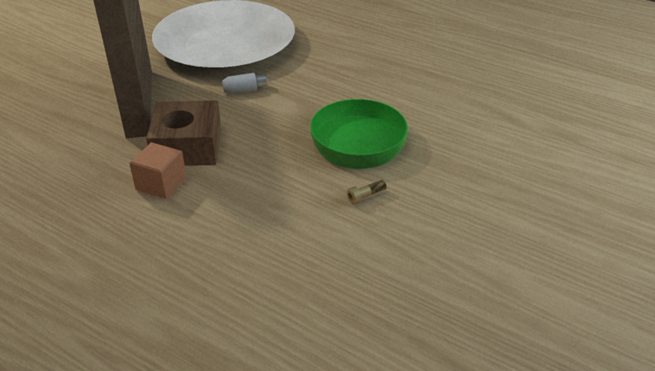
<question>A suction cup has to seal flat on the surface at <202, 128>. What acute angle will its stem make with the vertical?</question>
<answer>about 0°</answer>
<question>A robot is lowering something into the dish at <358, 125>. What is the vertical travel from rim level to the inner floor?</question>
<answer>about 0.7 inches</answer>
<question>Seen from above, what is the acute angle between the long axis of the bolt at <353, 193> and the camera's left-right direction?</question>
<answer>about 29°</answer>
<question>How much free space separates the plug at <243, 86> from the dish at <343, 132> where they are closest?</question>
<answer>about 3.6 inches</answer>
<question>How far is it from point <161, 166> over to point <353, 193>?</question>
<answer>about 6.8 inches</answer>
